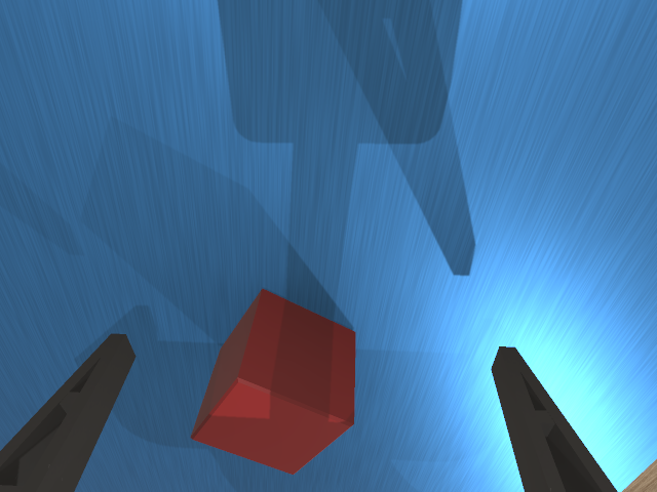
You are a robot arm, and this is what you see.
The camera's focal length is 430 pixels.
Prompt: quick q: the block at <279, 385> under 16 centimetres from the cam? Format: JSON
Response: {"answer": true}

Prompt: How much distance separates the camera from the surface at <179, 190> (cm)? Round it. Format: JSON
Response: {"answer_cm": 11}

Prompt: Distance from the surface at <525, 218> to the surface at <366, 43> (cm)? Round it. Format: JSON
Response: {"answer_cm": 6}

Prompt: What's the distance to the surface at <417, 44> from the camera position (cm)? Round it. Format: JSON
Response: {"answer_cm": 9}

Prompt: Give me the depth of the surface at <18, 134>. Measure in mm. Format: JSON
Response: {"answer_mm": 107}

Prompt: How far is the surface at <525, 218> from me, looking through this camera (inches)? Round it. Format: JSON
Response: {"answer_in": 4}

